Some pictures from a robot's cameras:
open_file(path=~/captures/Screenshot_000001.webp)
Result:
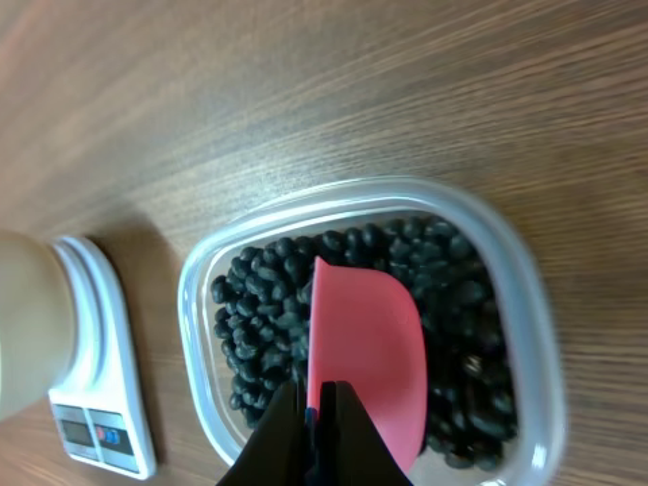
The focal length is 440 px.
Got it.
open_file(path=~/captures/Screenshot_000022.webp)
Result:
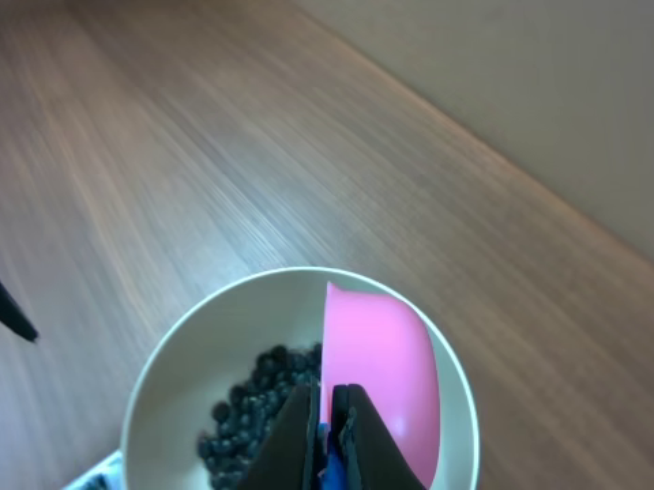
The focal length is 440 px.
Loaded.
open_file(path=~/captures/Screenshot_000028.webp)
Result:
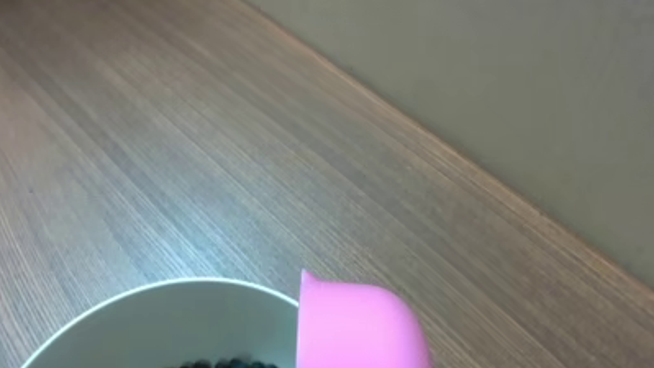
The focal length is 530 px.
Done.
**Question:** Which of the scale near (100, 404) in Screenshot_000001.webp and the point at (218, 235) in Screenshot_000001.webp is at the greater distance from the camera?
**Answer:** the scale near (100, 404) in Screenshot_000001.webp

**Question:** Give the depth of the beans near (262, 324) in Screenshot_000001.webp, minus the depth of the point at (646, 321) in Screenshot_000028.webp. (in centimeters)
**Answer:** -16.3 centimeters

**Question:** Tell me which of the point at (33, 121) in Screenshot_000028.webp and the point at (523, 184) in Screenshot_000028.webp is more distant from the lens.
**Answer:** the point at (33, 121) in Screenshot_000028.webp

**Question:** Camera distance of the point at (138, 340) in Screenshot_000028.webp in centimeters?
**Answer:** 26.2 centimeters

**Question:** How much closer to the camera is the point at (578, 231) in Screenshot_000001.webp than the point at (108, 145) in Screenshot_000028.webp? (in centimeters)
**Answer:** 30.4 centimeters

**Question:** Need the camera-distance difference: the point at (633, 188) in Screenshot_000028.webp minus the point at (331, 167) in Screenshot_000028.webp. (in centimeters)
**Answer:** -9.9 centimeters

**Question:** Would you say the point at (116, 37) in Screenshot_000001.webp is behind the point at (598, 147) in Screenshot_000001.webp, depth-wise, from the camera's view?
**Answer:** yes

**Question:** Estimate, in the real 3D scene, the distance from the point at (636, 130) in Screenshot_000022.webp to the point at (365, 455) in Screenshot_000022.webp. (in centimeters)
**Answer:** 37.0 centimeters

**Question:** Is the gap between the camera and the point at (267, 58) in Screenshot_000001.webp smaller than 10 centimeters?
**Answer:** no

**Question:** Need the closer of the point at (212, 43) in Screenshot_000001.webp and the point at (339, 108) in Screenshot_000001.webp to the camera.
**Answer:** the point at (339, 108) in Screenshot_000001.webp

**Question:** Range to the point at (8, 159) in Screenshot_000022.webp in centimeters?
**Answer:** 48.0 centimeters

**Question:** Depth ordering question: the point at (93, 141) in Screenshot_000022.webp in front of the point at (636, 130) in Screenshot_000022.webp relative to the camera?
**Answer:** no

